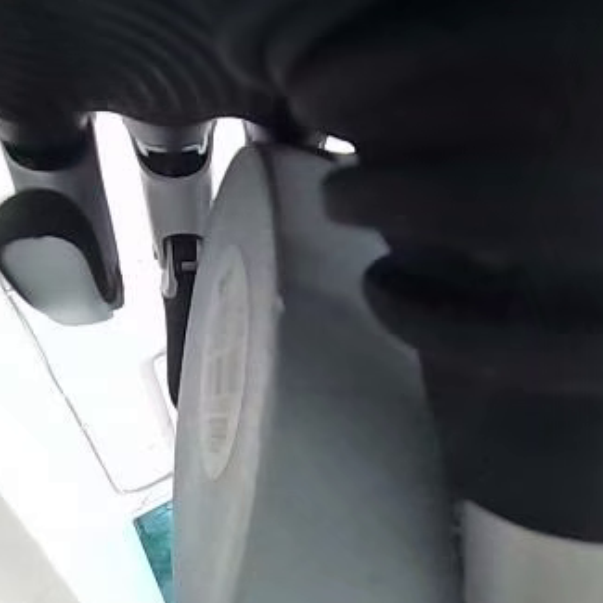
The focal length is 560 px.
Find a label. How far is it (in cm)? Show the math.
Location: (225, 336)
Opposite edges: (217, 477), (231, 248)
Span in the image = √((231 - 217)² + (477 - 248)²) = 229 px
Real span ≈ 3.8 cm
Depth = focal length × real span / span in the image = 560 × 3.8 / 229 = 9.3 cm
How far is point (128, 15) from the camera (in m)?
0.063
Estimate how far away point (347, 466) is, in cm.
7.2
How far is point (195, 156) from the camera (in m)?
0.134
